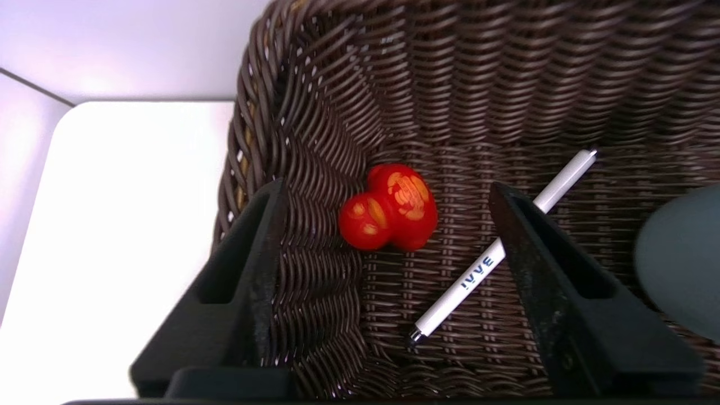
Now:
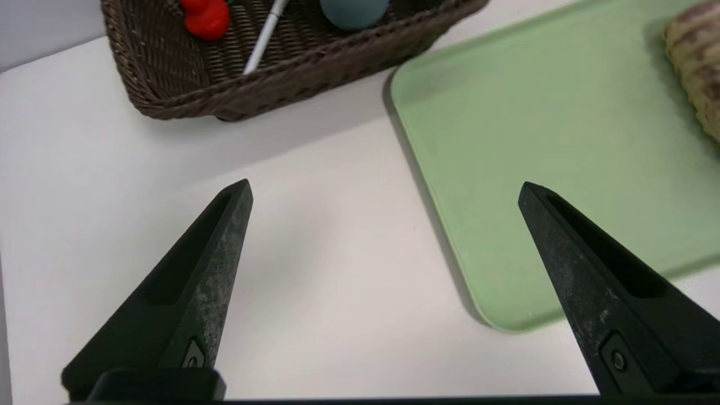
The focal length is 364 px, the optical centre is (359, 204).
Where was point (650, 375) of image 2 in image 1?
on the gripper
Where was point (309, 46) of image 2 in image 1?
hidden
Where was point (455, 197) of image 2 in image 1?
out of view
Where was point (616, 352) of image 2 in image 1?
on the gripper
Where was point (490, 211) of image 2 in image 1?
out of view
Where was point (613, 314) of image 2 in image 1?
on the gripper
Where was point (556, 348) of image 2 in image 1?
out of view
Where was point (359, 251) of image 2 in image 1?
out of view
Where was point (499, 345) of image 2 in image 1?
out of view
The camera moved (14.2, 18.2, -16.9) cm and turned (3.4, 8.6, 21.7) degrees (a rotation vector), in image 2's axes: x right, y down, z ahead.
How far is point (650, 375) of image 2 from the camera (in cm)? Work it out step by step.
Same point in image 1: it moves with the camera, so can't triangulate
Depth ≈ 6.8 cm
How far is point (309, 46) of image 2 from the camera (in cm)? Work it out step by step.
Same point in image 1: hidden, so can't triangulate
Depth ≈ 37.6 cm
